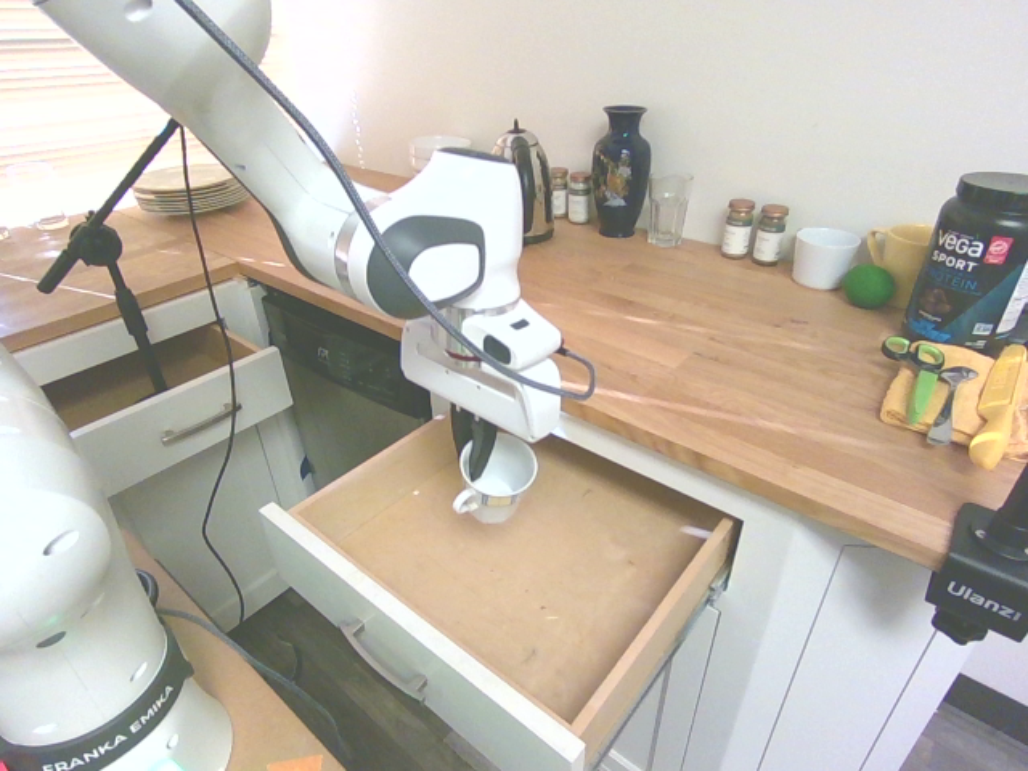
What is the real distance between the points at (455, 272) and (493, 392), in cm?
14.9
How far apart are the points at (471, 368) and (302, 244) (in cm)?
19.5
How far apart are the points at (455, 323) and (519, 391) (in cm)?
8.7
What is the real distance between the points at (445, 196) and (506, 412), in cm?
21.3
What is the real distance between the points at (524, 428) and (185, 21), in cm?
40.4
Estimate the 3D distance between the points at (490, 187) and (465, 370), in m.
0.19
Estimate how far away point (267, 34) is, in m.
0.37
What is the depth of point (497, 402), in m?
0.62
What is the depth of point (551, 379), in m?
0.59
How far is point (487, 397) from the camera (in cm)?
62.5
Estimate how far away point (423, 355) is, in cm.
67.2
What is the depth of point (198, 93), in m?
0.36
